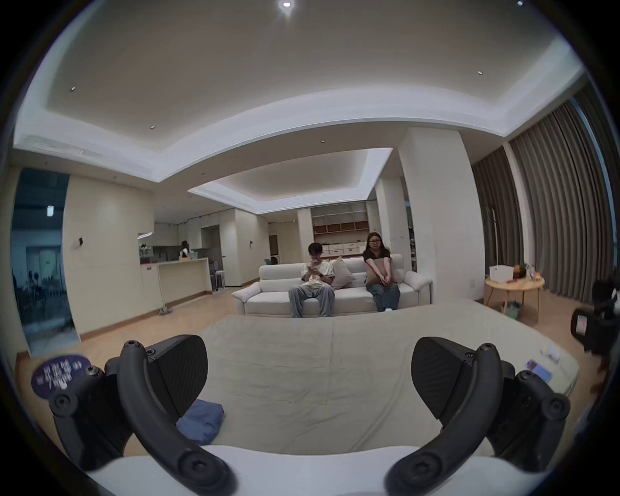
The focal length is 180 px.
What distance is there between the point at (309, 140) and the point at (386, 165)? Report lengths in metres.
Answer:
It comes to 1.721 metres.
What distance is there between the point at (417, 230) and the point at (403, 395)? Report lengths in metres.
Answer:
It comes to 2.254 metres.
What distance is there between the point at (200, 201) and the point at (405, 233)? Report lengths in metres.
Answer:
It comes to 4.861 metres.
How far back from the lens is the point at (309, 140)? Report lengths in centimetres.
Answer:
212.0 centimetres or so.
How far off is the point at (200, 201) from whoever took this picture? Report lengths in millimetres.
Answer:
It's 3887 millimetres away.
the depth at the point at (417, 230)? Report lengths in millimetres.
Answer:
2217 millimetres.
